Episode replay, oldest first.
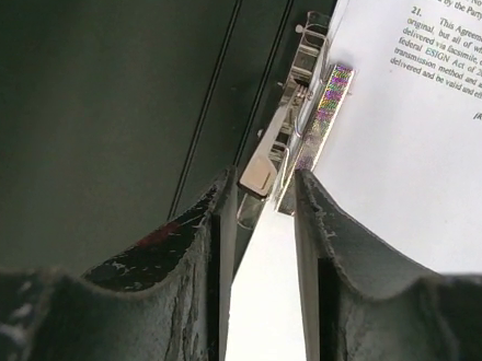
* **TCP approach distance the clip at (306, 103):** 0.054 m
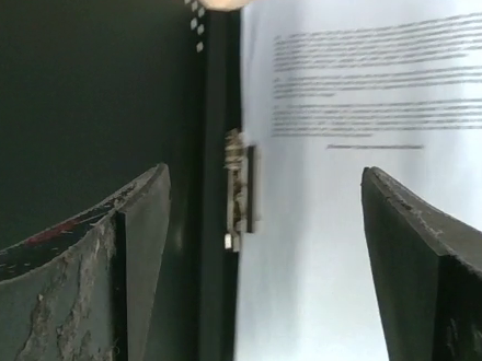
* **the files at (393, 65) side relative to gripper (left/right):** Right
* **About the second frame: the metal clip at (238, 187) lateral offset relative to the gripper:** 0.028 m to the left
